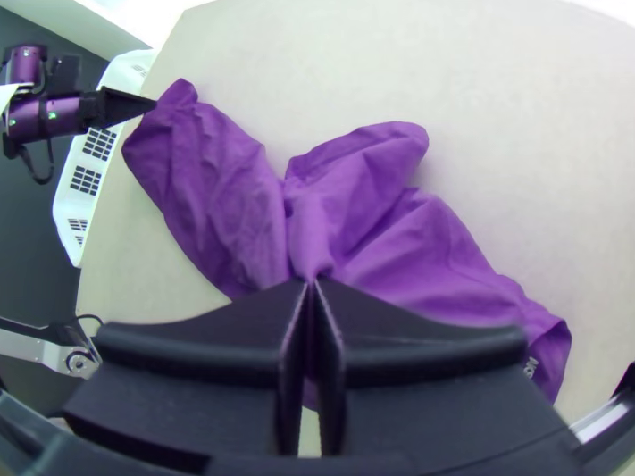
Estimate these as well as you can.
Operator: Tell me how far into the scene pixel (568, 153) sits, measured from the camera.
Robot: The camera is 18.0 centimeters from pixel (568, 153).
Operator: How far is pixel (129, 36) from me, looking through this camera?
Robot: The camera is 74.4 centimeters from pixel (129, 36).
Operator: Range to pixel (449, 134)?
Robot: Depth: 23.2 centimeters.
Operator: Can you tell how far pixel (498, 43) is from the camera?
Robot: 21.0 centimeters or so.
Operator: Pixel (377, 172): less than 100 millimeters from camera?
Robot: no
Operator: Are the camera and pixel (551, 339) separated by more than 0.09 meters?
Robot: yes
